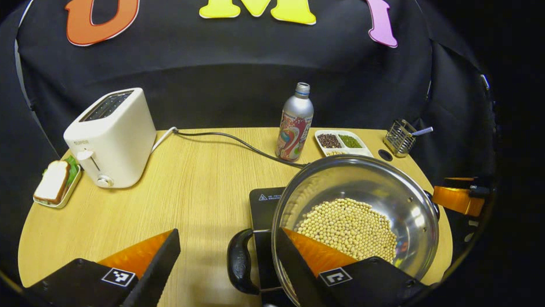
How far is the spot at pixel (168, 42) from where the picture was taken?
about 13.4 in
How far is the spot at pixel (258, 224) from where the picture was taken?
about 8.8 in
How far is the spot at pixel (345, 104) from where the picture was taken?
about 24.8 in
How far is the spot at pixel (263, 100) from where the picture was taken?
about 21.4 in
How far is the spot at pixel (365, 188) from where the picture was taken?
about 10.3 in
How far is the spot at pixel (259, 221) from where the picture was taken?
about 8.9 in
